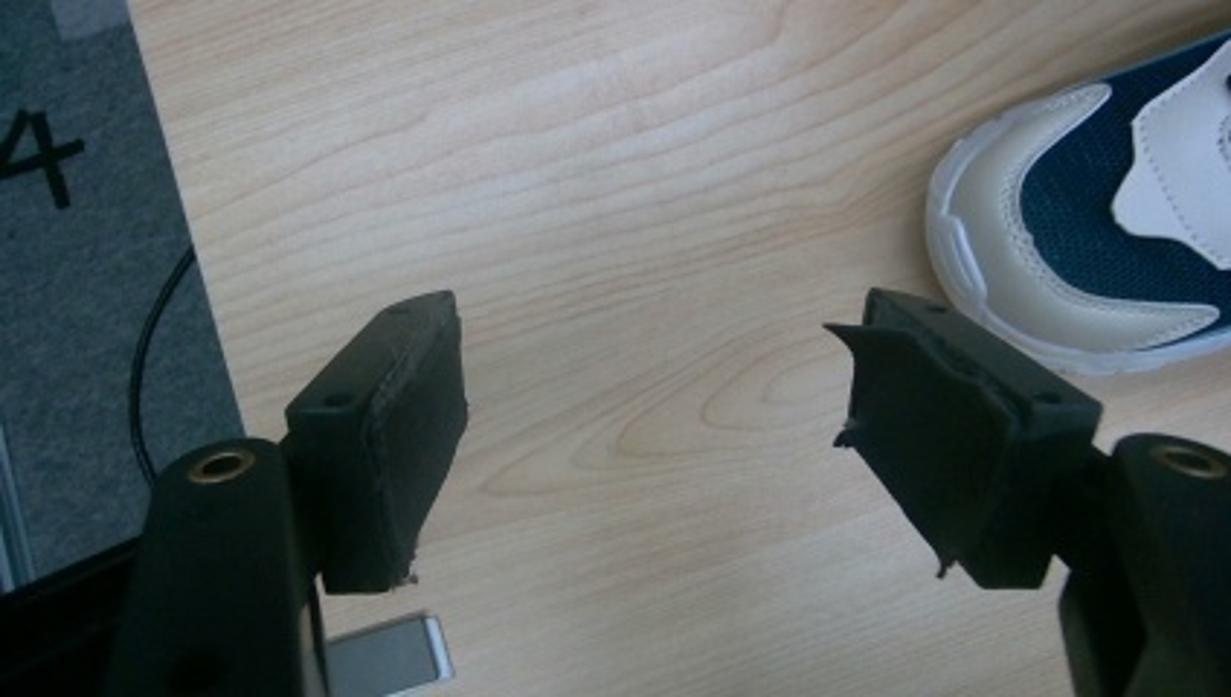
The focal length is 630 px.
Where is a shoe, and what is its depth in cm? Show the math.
Pixel: (1078, 196)
Edges: (1078, 88), (1078, 370)
Size in the image = 370 - 88 = 282 px
Physical size: about 8.2 cm
Distance = focal length * physical size / size in the image = 630 * 8.2 / 282 = 18.3 cm
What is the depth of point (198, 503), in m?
0.066
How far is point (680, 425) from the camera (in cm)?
21.0
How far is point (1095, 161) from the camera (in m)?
0.171
